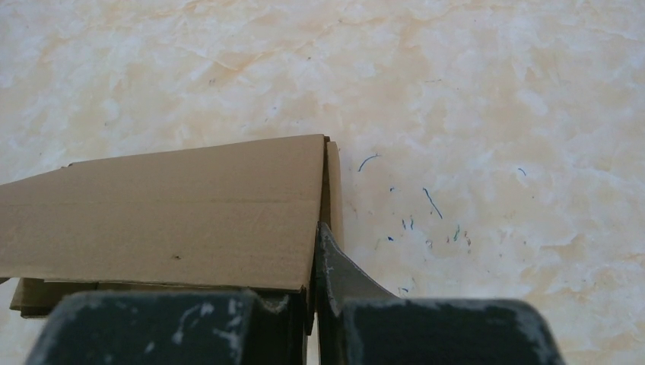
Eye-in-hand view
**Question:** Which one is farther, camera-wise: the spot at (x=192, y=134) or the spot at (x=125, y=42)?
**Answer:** spot at (x=125, y=42)

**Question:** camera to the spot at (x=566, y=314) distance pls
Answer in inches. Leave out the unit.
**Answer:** 7.7

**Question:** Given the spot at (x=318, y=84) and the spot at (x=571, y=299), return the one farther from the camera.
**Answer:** spot at (x=318, y=84)

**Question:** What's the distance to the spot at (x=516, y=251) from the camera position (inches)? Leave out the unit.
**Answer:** 8.3

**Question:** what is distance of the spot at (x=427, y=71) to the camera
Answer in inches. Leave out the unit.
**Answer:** 10.3

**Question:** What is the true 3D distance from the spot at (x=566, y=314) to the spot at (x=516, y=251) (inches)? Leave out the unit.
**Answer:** 1.7

